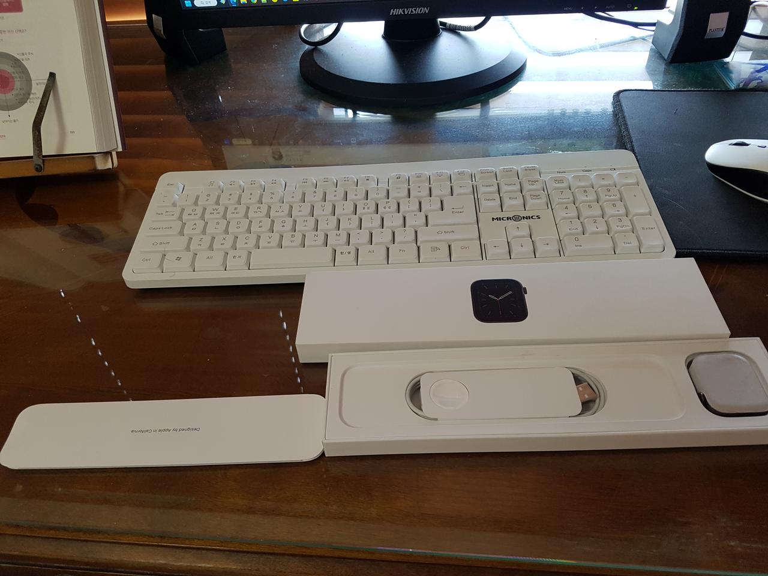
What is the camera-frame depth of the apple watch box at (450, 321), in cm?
42.7
